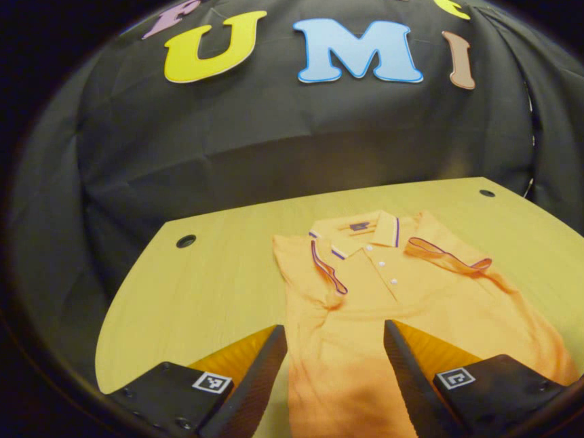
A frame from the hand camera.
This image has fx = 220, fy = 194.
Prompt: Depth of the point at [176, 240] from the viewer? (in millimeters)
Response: Approx. 523 mm

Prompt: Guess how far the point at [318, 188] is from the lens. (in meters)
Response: Approx. 0.627 m

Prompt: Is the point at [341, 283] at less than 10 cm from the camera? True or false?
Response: False

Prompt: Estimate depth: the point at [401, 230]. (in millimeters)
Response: Approx. 383 mm

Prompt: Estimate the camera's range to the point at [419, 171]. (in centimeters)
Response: Approx. 58.6 cm

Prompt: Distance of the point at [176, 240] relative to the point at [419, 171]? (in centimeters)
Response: Approx. 75.0 cm

